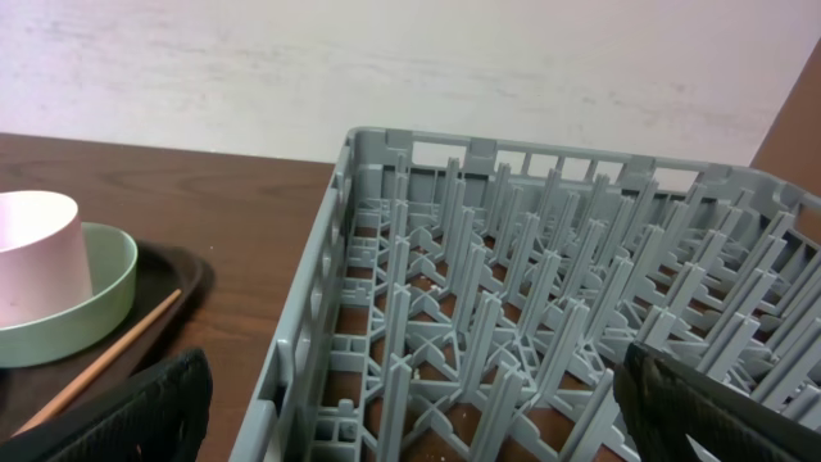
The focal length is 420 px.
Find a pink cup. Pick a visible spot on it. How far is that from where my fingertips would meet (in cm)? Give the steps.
Where the fingertips would meet: pixel (405, 382), depth ≈ 9.5 cm
Pink cup: pixel (44, 258), depth ≈ 24.5 cm
Forward = object depth - fingertip depth = 24.5 - 9.5 = 15.0 cm
Right of the fingertips ≈ -21.5 cm
Down from the fingertips ≈ -1.7 cm
Total distance = √(forward² + right² + down²) = √(15.0² + (-21.5)² + (-1.7)²) = 26.3 cm
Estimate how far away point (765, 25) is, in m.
0.52
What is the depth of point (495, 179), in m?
0.48
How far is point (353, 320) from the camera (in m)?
0.33
